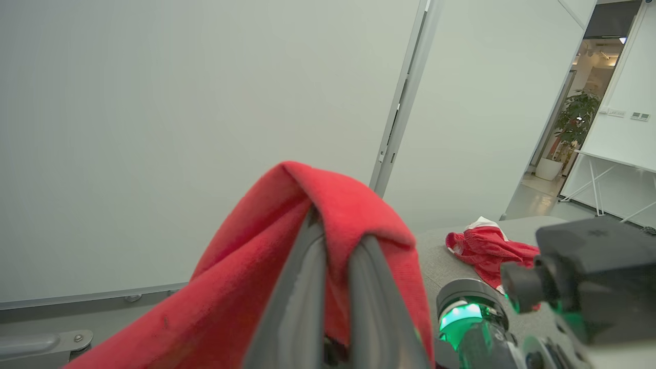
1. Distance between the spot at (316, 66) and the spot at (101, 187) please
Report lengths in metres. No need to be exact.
~0.54m
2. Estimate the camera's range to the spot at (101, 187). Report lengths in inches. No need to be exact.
~20in
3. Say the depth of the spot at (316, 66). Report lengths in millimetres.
~621mm
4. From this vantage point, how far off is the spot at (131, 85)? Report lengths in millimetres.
~462mm
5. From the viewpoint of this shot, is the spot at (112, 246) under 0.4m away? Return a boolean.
False
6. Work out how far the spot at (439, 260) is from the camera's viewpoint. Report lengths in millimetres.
~551mm
